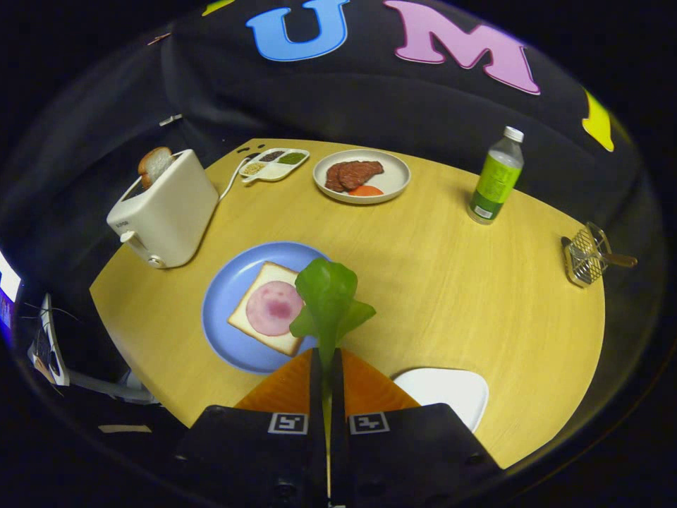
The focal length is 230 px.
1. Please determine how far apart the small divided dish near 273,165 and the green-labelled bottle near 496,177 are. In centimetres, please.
49.6 cm
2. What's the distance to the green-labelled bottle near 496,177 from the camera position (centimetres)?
29.1 cm
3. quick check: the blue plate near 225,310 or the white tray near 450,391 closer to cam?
the white tray
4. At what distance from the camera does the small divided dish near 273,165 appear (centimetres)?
53.2 cm
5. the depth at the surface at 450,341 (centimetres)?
25.5 cm
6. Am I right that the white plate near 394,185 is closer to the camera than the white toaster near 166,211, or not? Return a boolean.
false
